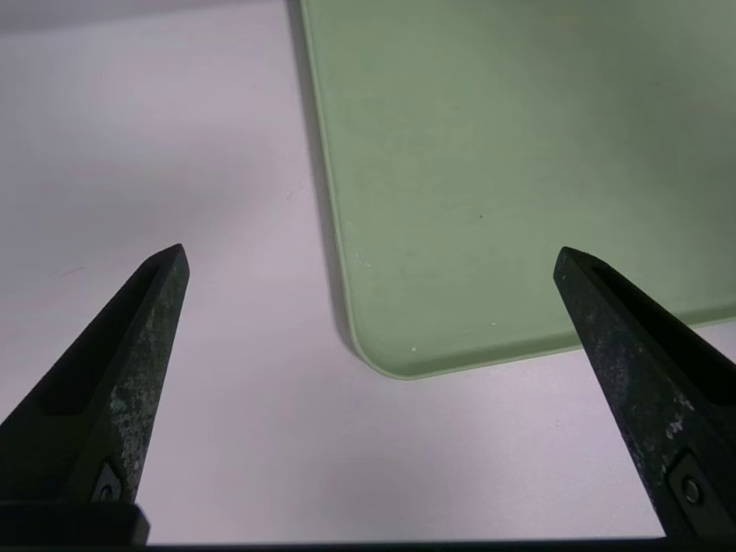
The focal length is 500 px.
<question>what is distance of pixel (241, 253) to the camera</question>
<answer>11.0 inches.</answer>
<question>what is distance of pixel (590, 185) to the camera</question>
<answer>12.2 inches.</answer>
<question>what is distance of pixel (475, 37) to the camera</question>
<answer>11.5 inches.</answer>
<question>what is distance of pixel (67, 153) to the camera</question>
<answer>10.3 inches.</answer>
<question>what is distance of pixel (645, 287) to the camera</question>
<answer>12.6 inches.</answer>
